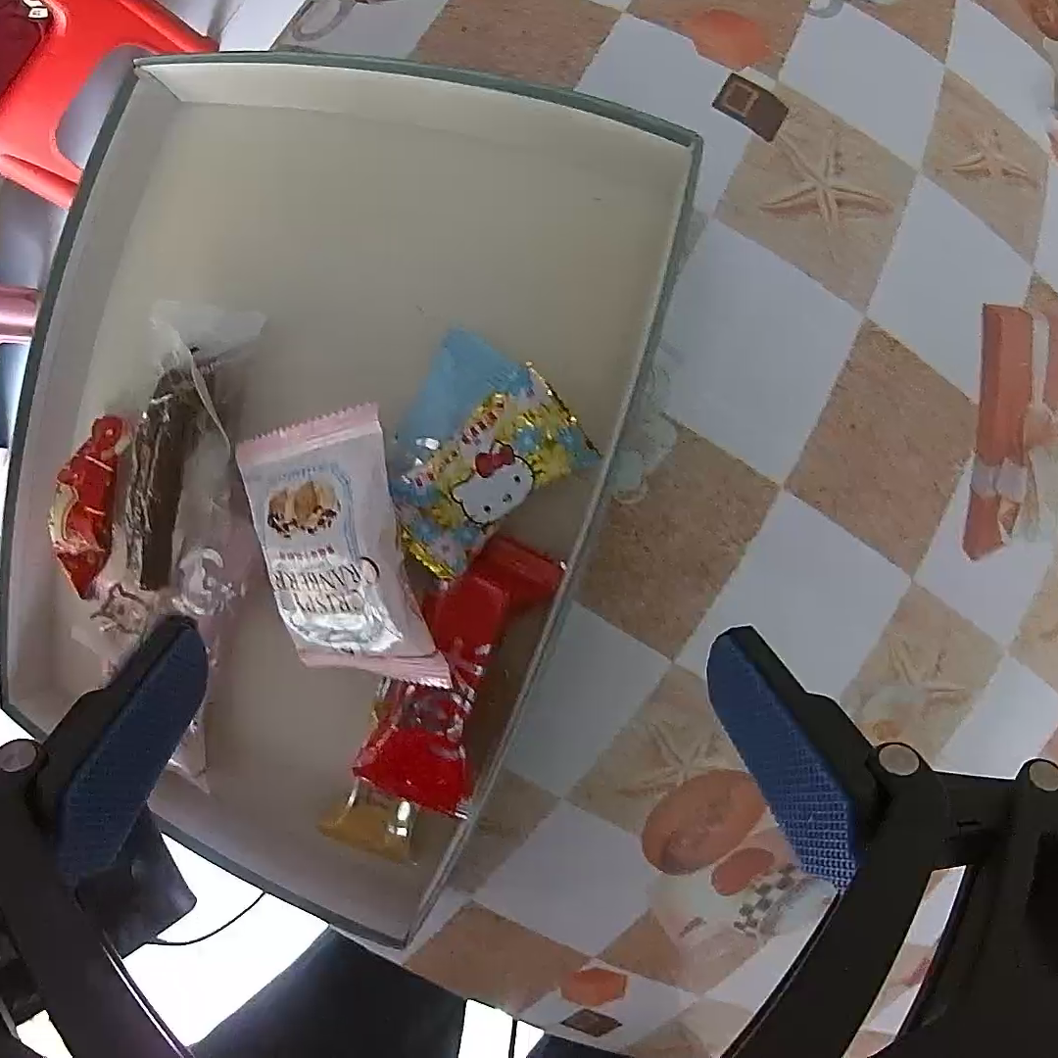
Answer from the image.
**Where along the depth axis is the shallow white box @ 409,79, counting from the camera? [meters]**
0.159 meters

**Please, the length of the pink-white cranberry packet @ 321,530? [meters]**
0.075 meters

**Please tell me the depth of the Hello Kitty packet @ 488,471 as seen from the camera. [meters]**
0.163 meters

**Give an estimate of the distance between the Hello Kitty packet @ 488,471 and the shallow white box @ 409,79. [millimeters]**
121 millimeters

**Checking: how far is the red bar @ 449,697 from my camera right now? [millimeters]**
163 millimeters

